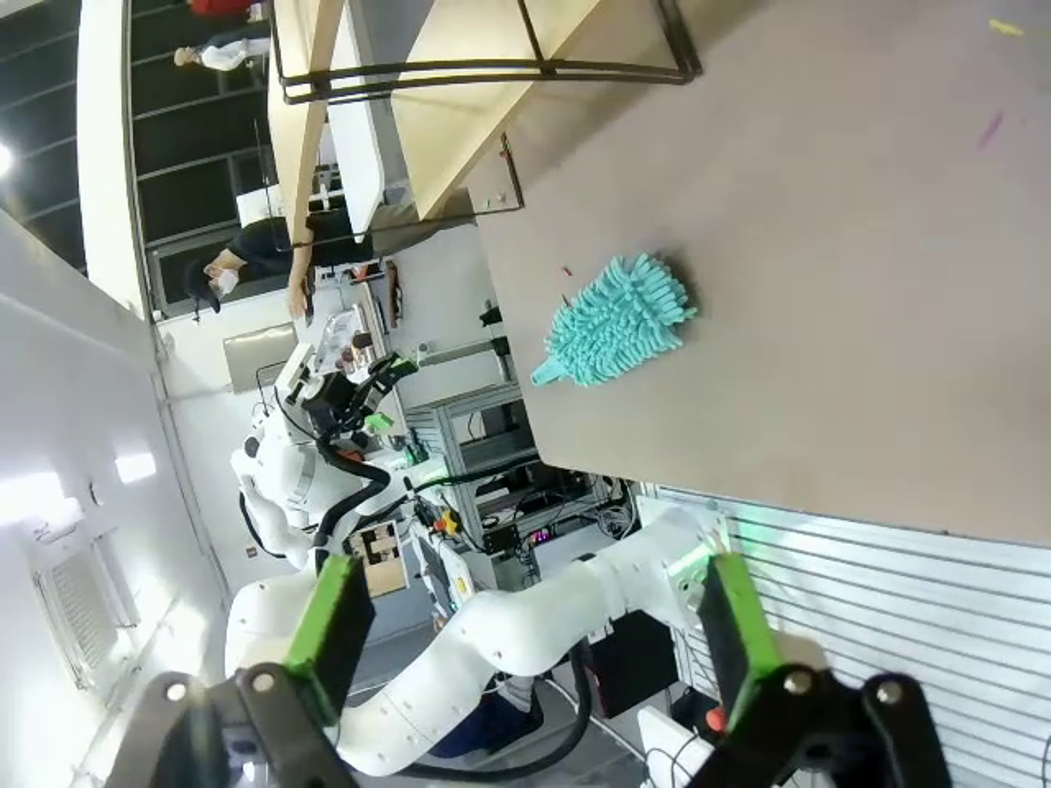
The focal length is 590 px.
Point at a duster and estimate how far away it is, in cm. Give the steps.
Position in the image: (616, 320)
Endpoints: (586, 288), (628, 372)
Size in the image = sqrt((628 - 586)^2 + (372 - 288)^2) = 94 px
Physical size: about 10.9 cm
Distance from the camera = focal length * physical size / size in the image = 590 * 10.9 / 94 = 68.4 cm
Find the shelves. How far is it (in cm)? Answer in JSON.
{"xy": [445, 99], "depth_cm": 59.7}
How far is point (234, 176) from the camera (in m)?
3.88
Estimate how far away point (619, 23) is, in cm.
53.3
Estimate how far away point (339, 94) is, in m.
0.36
